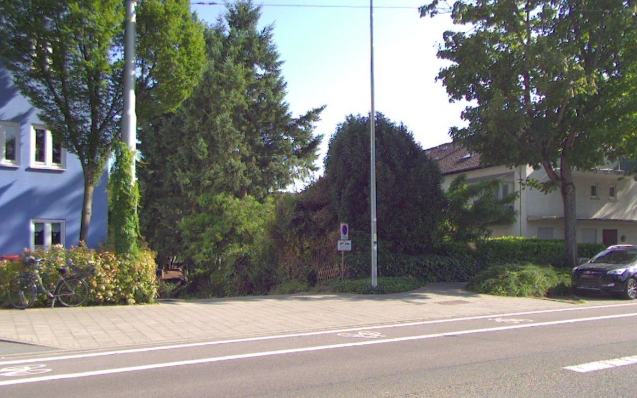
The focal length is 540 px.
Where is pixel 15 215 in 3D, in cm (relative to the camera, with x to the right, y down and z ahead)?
(-883, 46, 1526)

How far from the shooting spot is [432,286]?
718 inches

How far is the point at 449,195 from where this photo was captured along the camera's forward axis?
77.4ft

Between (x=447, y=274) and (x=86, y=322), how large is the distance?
621 inches

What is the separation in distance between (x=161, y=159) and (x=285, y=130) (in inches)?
431

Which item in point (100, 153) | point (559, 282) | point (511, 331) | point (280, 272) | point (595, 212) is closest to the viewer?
point (511, 331)

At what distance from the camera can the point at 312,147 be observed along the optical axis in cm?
3537

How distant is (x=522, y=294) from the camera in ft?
55.4

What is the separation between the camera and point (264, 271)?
26.3m

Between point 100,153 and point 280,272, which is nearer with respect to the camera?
point 100,153

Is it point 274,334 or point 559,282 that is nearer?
point 274,334

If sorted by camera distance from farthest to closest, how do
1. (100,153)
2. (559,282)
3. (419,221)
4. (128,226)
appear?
(419,221)
(559,282)
(100,153)
(128,226)

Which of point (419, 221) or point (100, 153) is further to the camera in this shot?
point (419, 221)

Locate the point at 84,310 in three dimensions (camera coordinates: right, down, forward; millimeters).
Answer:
(-5146, 2338, 11432)

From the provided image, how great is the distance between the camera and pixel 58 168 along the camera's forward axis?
52.4 ft

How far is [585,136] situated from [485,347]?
1594 centimetres

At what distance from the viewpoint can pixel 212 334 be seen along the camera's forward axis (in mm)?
9773

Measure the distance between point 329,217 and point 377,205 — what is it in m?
2.69

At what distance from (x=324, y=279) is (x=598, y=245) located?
15912mm

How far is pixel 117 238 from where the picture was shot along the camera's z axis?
1333 centimetres

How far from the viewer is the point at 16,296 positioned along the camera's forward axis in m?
11.9

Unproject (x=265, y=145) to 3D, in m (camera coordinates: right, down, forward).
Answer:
(-3.50, -3.33, 35.41)

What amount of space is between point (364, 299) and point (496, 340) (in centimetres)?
684
